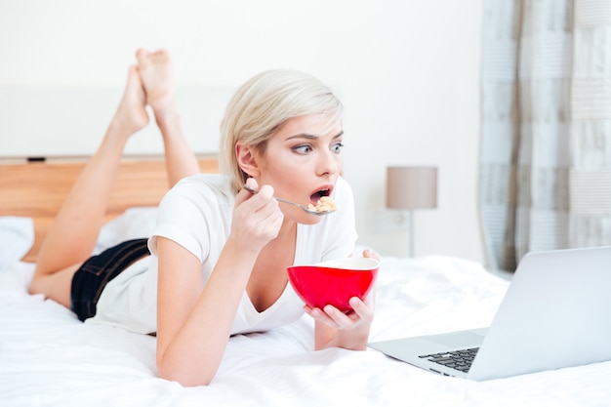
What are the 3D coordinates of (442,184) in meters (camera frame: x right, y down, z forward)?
(0.66, -0.09, 3.48)

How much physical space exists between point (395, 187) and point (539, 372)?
6.67 feet

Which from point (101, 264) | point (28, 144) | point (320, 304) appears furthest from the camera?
point (28, 144)

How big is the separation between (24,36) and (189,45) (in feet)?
2.09

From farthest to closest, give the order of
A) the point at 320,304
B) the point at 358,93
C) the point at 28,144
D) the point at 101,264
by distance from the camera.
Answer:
the point at 358,93 > the point at 28,144 > the point at 101,264 > the point at 320,304

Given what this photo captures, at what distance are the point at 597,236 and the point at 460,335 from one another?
1.69 meters

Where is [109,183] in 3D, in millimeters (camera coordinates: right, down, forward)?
(-590, -59, 2172)

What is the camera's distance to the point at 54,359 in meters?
1.27

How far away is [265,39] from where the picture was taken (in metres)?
3.10

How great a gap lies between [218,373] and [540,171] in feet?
7.32

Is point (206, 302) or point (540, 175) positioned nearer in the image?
point (206, 302)

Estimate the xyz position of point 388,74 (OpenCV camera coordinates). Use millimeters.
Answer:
(386, -596, 3332)

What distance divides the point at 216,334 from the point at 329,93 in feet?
1.54

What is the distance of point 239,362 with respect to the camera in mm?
1318

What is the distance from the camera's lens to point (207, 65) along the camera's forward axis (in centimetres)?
302

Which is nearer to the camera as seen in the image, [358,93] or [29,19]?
[29,19]

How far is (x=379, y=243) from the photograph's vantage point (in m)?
3.35

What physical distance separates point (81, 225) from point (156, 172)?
2.50 ft

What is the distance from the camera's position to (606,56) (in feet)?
9.20

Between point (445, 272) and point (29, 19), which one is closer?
point (445, 272)

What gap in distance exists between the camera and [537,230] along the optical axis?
311 cm

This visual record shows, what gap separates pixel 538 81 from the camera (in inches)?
123

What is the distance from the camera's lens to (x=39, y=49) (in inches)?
109
